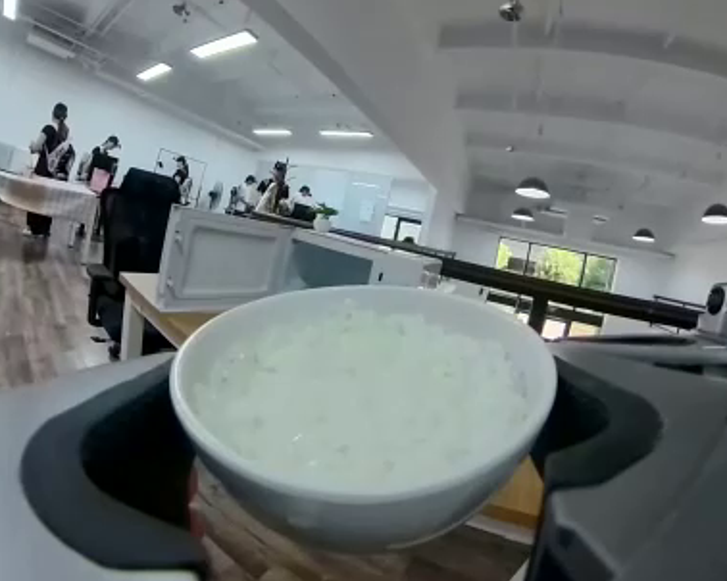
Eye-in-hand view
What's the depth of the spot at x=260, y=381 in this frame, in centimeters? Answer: 10.5
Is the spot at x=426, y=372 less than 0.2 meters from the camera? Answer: yep
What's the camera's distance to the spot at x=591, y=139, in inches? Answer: 146.0
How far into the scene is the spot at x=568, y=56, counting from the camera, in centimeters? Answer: 233.3
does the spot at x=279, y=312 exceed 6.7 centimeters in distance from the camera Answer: yep
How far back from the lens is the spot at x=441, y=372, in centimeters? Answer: 10.7
